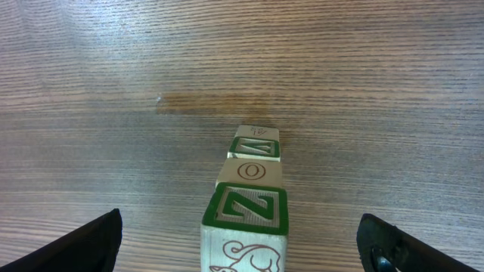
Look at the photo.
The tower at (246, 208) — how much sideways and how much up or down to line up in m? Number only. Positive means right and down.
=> 0.003, -0.008
